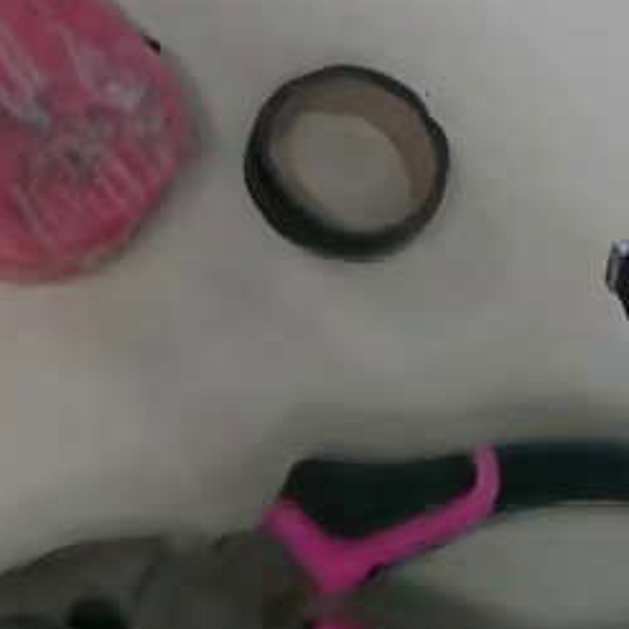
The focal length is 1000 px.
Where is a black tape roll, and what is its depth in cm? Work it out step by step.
Position in the image: (365, 92)
Edge pixels: (257, 118), (437, 208)
Size in pixels = √((437 - 257)² + (208 - 118)²) = 201 px
Physical size ≈ 4.2 cm
Distance = focal length · physical size / size in pixels = 1000 · 4.2 / 201 = 20.9 cm
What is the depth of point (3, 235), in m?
0.189
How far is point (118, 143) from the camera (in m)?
0.200
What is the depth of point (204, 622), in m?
0.165
